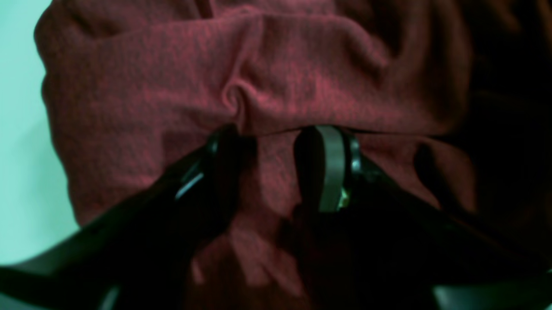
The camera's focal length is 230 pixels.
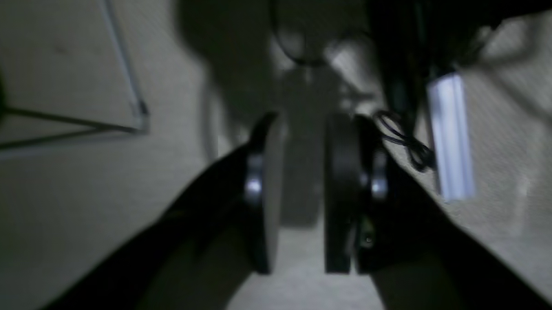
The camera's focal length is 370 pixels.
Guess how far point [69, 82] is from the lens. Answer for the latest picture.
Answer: 14.4 in
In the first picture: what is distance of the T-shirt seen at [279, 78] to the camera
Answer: 4.2 in
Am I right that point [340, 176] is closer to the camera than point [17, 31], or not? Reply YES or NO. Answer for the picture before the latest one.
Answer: YES
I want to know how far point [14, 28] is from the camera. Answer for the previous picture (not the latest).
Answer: 4.7 in
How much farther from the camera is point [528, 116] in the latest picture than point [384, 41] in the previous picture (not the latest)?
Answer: 7.6 in
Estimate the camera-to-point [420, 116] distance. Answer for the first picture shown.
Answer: 4.5 in
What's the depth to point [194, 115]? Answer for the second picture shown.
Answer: 13.7 in
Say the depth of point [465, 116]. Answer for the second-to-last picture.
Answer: 4.5 in
